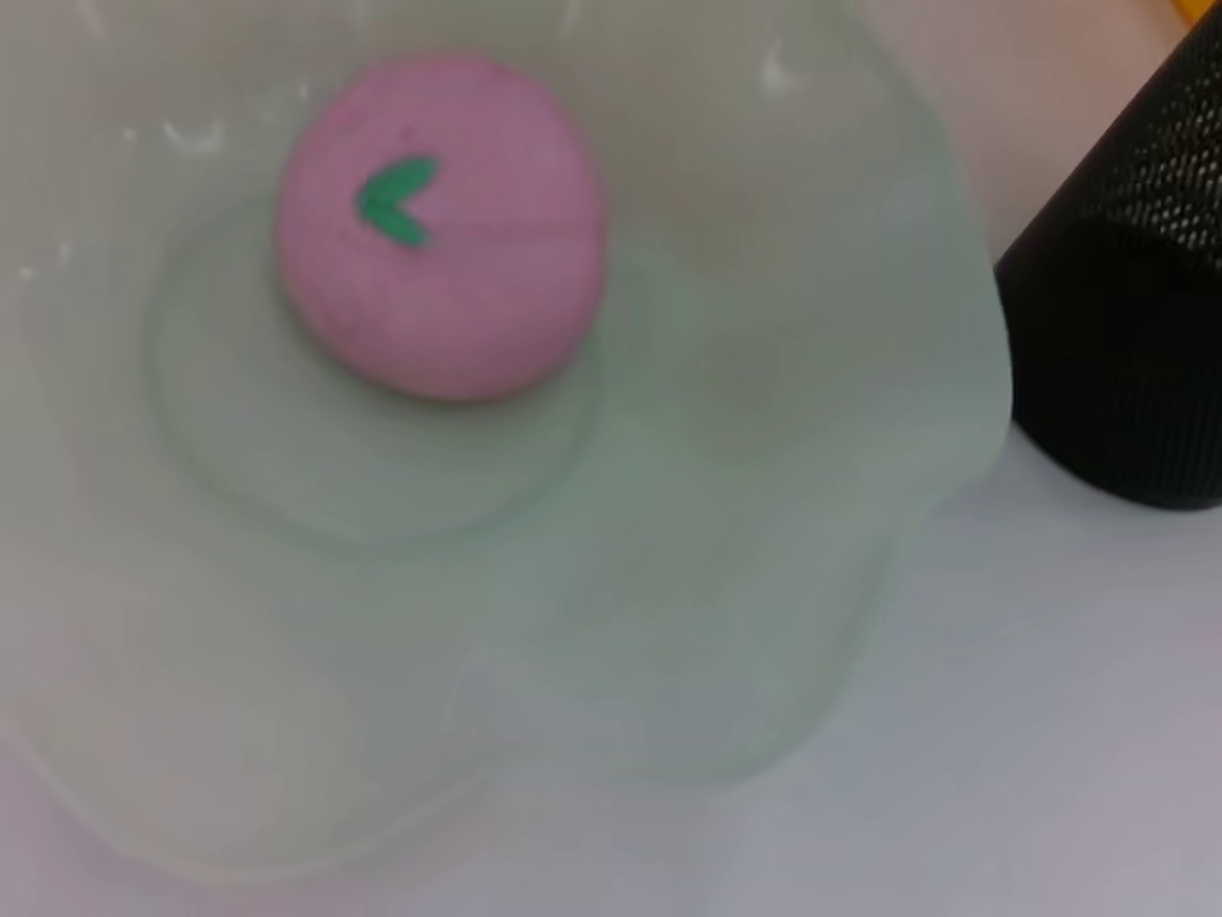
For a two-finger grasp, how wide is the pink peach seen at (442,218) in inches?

2.4

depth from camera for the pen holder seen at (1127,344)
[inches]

9.3

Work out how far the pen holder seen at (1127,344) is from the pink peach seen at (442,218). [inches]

5.4

